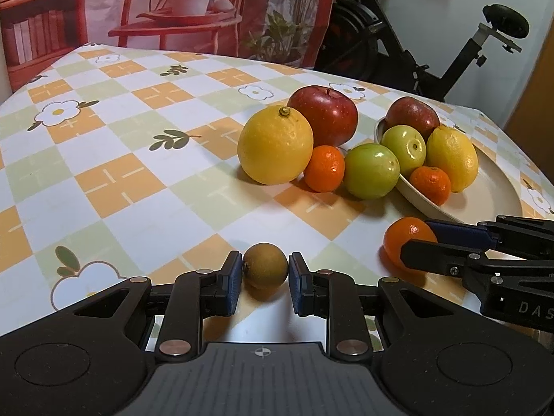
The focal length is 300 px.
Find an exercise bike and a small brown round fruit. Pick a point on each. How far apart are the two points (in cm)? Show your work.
Exercise bike: pixel (458, 67), depth ≈ 95.3 cm
Small brown round fruit: pixel (265, 265), depth ≈ 14.6 cm
Offset across the image ≈ 94.6 cm
Depth offset = 95.3 − 14.6 = 80.7 cm
Distance = √(offset across the image² + depth offset²) = √(94.6² + 80.7²) = 124.3 cm
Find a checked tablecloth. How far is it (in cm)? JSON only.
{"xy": [116, 164], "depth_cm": 22.3}
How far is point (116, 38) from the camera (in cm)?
64.4
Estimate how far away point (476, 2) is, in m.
0.939
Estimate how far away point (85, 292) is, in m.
0.142
